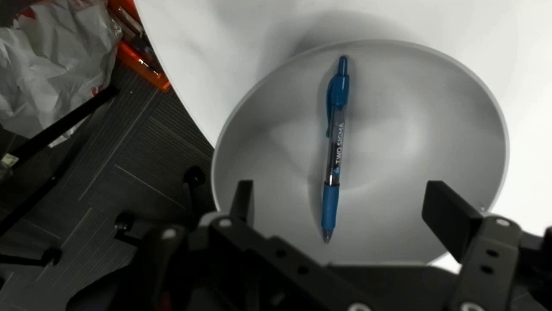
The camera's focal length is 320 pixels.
Query: Say the depth of the pale plastic bag near (56, 67). Answer in centimetres.
Result: 68.9cm
Query: Out of the marker near (335, 149) and the spot at pixel (250, 124), which is closer in?
Result: The spot at pixel (250, 124)
Query: Please report the distance between the lens and the spot at pixel (61, 151). Answer in centimetres.
Result: 104.8cm
Query: Between the spot at pixel (250, 124) and the white bowl near (435, 112), how far is it, in centimetres?
Result: 12.8cm
Query: Find the depth of the spot at pixel (457, 183). Answer in centimetres.
Result: 22.4cm
